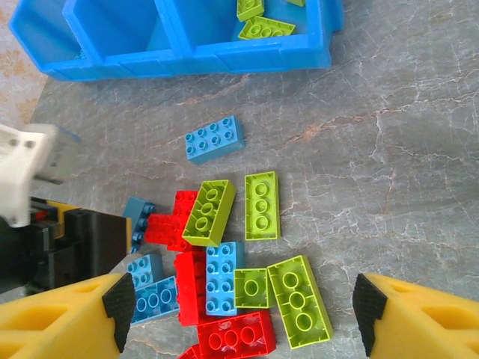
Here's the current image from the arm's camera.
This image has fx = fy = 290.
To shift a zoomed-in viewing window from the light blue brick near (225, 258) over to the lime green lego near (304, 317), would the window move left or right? right
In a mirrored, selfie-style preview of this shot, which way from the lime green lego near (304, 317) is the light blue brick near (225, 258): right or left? right
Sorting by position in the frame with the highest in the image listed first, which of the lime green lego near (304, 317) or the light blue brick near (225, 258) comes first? the light blue brick
